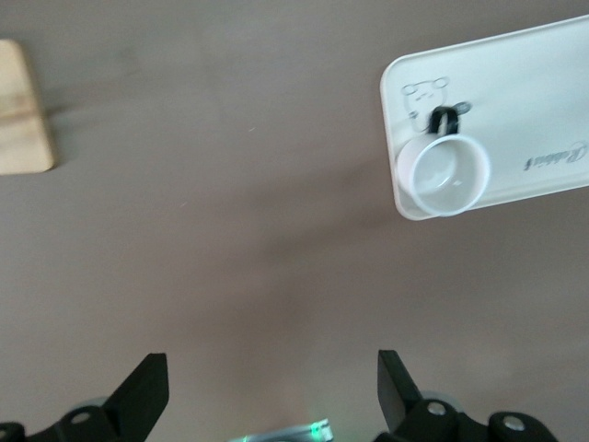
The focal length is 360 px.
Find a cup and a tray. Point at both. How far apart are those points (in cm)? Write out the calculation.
Cup: pixel (443, 169), depth ≈ 49.9 cm
Tray: pixel (516, 85), depth ≈ 46.6 cm
Difference across the image ≈ 13.6 cm
Depth difference = 49.9 - 46.6 = 3.3 cm
Straight-line distance = sqrt(difference across the image^2 + depth difference^2) = sqrt(13.6^2 + 3.3^2) = 14.0 cm
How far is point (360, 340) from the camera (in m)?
0.582
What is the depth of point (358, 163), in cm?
49.4
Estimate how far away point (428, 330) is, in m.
0.579
